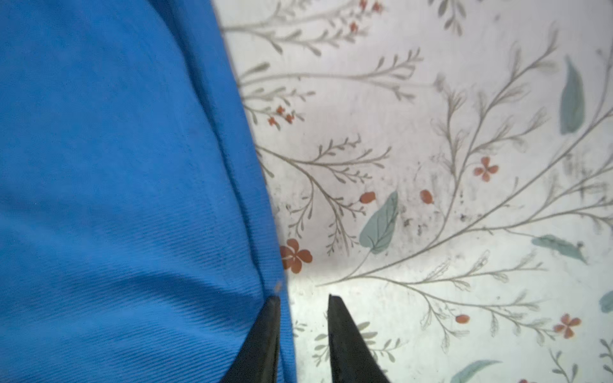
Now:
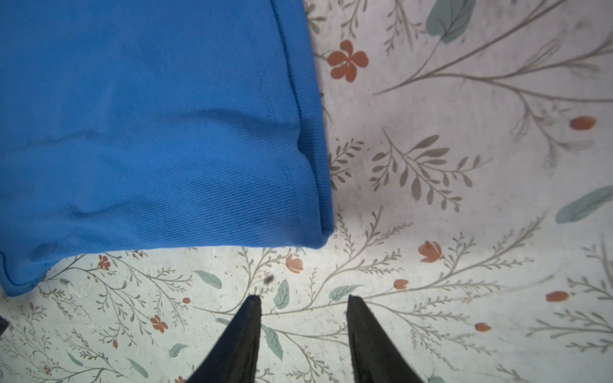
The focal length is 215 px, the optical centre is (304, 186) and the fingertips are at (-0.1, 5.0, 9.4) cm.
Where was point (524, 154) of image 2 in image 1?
[429, 338]
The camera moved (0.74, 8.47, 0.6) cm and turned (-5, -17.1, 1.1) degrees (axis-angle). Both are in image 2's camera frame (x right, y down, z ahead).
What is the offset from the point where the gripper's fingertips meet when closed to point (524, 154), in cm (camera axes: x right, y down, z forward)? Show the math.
Match in image 1: (429, 338)
Lens distortion: small
Corrected for the turn = (429, 338) rotated by (5, 17.1, -1.1) degrees = (527, 343)
Shift in y = 343 - 154 = 189 px
Pixels from centre = 343 - 186 = 157 px
Depth = (focal length * move down - pixels from centre * move ahead) / shift = (215 * 8.47 - 157 * 0.6) / 189 = (1821.05 - 94.2) / 189 = 1726.85 / 189 = 9.1 cm
Right of the camera = (x - centre x) * depth / focal length = (524 - 304) * 9.1 / 215 = 9.3 cm
Down from the camera = (y - centre y) * depth / focal length = (154 - 186) * 9.1 / 215 = -1.4 cm
Offset = (right, down, depth) - fingertips = (9.3, -1.4, 9.1) - (-0.1, 5.0, 9.4) = (9.4, -6.4, -0.3) cm
If I closed now, would that point be between the fingertips? no
